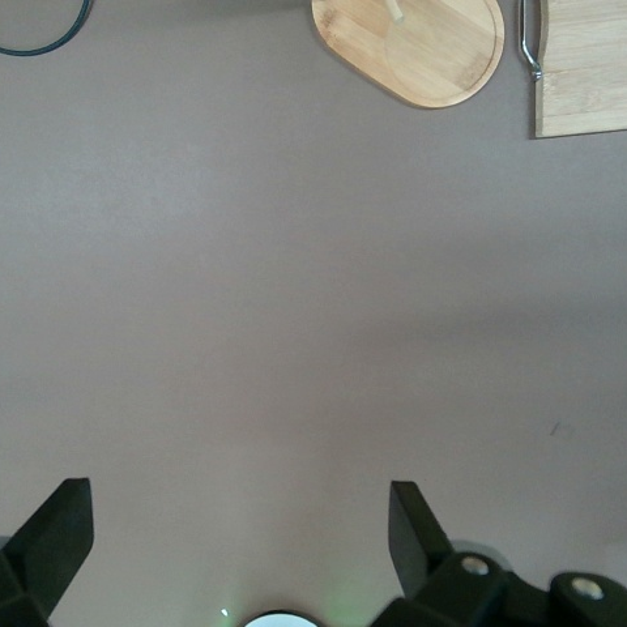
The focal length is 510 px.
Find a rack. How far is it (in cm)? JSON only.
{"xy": [412, 47], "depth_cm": 54.9}
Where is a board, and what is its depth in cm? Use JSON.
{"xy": [613, 67], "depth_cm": 53.8}
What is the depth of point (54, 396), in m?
0.663
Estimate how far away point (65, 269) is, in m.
0.627
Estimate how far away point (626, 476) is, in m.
0.653
